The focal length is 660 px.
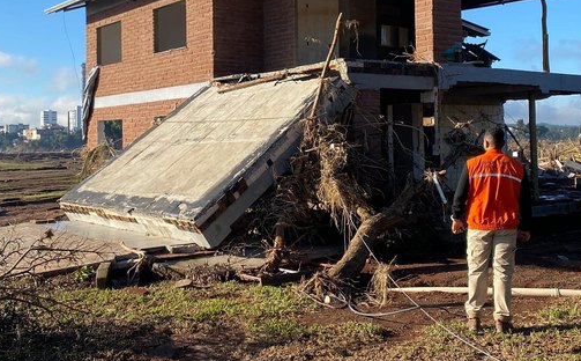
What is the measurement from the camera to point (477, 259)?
6.10m

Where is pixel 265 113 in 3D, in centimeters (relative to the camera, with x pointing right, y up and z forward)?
(-40, 102, 1016)

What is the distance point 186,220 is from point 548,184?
45.3ft

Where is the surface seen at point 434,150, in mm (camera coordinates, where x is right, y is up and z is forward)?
(2318, 475, 10856)

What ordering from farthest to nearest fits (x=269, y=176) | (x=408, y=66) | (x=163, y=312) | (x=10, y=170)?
(x=10, y=170)
(x=408, y=66)
(x=269, y=176)
(x=163, y=312)

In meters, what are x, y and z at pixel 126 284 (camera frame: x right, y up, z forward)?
(-2.07, -1.31, 8.25)

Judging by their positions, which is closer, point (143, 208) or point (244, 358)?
point (244, 358)

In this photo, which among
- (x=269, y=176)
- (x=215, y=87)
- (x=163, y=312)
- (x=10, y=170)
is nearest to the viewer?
(x=163, y=312)

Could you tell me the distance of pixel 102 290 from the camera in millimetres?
7913

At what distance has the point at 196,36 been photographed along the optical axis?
14479mm

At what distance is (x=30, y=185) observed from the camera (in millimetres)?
28619

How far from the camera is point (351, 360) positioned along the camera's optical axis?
5.34m

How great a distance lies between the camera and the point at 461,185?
20.6 ft

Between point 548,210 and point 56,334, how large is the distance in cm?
967

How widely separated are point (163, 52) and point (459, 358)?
1213cm

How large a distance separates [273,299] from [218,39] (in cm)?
813

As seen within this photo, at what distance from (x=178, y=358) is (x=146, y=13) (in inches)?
492

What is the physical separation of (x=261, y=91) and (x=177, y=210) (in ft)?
11.8

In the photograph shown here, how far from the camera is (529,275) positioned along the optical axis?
820 centimetres

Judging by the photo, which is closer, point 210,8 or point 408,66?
point 408,66

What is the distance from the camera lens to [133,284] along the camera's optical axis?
8253 mm

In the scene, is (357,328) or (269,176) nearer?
(357,328)

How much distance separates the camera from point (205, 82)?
46.9ft
